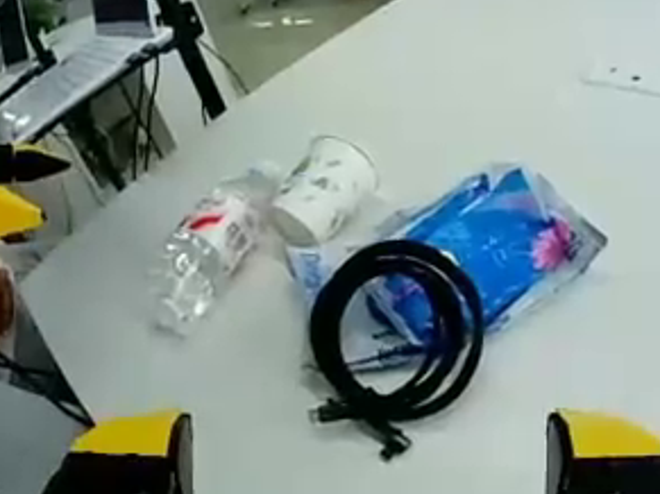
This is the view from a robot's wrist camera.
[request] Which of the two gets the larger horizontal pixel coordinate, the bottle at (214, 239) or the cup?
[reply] the cup
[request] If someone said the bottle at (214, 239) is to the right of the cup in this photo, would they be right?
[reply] no
